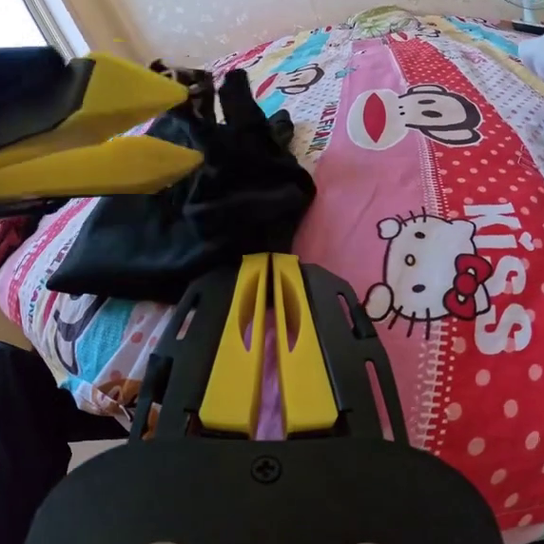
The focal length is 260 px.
pixel column 335, row 39 depth	30.5in
shallower of pixel column 405, row 304 and pixel column 143, row 51	pixel column 405, row 304
pixel column 141, row 305 or pixel column 117, row 376 nearer camera	pixel column 117, row 376
pixel column 141, row 305 ↔ pixel column 143, row 51 distance	83.8in
pixel column 405, row 304–pixel column 402, row 50 distance	26.8in
